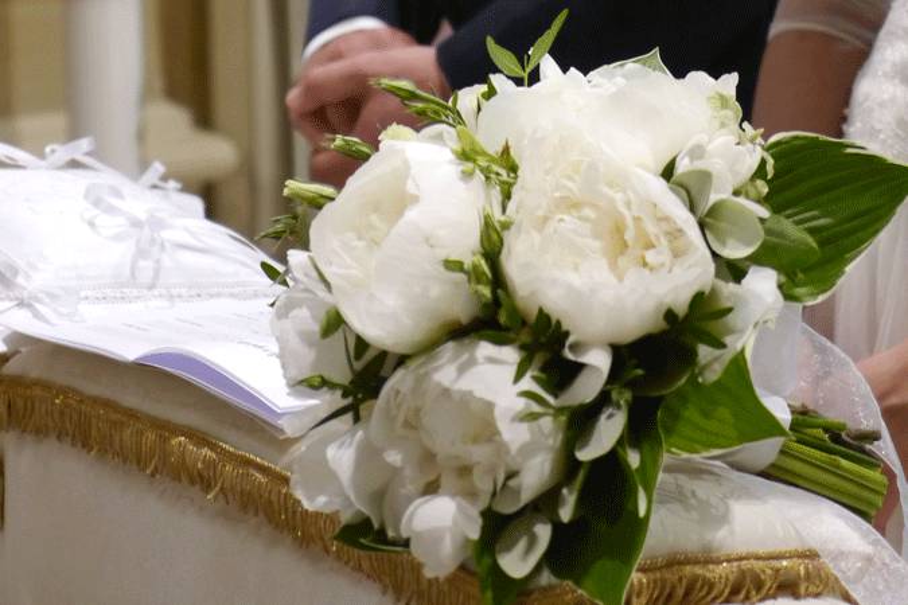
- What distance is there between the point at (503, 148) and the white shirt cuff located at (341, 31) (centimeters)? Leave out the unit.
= 86
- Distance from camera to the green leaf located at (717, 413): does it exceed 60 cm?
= yes
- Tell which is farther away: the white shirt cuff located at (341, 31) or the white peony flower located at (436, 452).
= white shirt cuff
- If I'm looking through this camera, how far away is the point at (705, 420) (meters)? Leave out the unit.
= 0.86
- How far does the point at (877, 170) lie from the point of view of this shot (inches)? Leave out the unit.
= 36
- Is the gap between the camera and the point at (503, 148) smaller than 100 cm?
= yes
